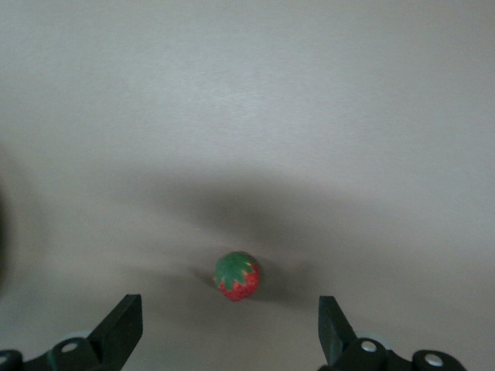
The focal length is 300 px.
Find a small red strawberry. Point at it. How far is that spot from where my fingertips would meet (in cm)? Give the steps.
Where the fingertips would meet: at (231, 302), depth ≈ 16.4 cm
Small red strawberry: at (236, 278), depth ≈ 20.3 cm
Forward = object depth - fingertip depth = 20.3 - 16.4 = 3.9 cm
Right of the fingertips ≈ 0.1 cm
Down from the fingertips ≈ -0.1 cm
Total distance = sqrt(forward^2 + right^2 + down^2) = sqrt(3.9^2 + 0.1^2 + (-0.1)^2) = 3.9 cm
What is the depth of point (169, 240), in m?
0.22
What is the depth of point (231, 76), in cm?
20.6
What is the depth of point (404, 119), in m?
0.21
